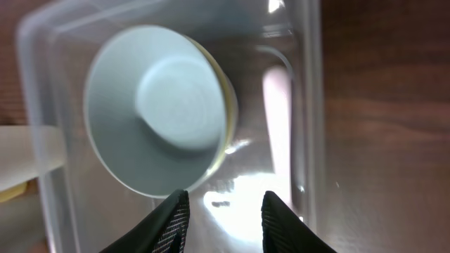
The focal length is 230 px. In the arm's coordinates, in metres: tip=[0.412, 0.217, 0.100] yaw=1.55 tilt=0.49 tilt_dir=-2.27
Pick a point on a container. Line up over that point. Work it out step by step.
Container: pixel (94, 209)
Spot straight below the gripper: (272, 151)
Error right in the picture ~ -0.227 m
Error up in the picture ~ -0.102 m
Picture right, in the arm's axes = (cos(yaw), sin(yaw)) = (cos(1.55), sin(1.55)) = (0.021, 1.000)
Picture up, in the arm's axes = (-sin(yaw), cos(yaw)) = (-1.000, 0.021)
Move = error right * picture right + error up * picture up = -0.227 * (0.021, 1.000) + (-0.102) * (-1.000, 0.021) = (0.097, -0.229) m
Goal = tip + move = (0.412, 0.217) + (0.097, -0.229) = (0.509, -0.012) m
Distance to move = sqrt(0.097**2 + (-0.229)**2) = 0.249 m
Lined up already (within 0.02 m)? 0.249 >= 0.02, so no
